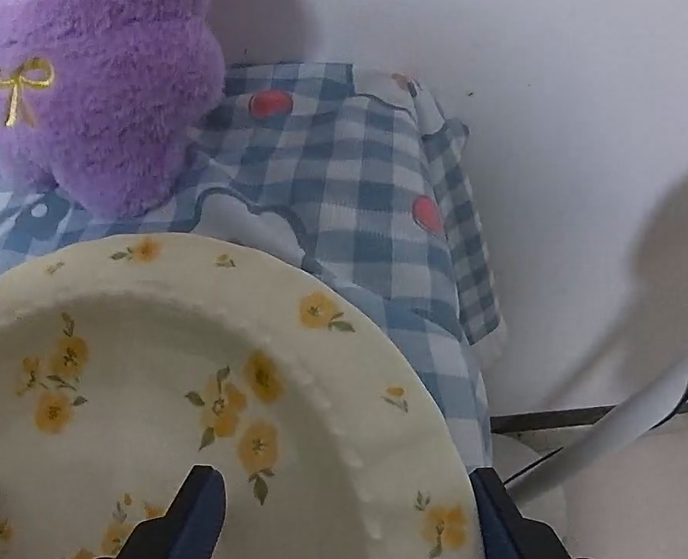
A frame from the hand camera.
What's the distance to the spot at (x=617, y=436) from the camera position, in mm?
401 mm.
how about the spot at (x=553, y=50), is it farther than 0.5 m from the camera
No.
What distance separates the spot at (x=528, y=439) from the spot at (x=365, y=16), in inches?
32.5 in.
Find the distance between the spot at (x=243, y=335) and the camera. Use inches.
4.9 in.
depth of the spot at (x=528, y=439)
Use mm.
848 mm.
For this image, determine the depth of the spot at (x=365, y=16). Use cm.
26.0 cm.
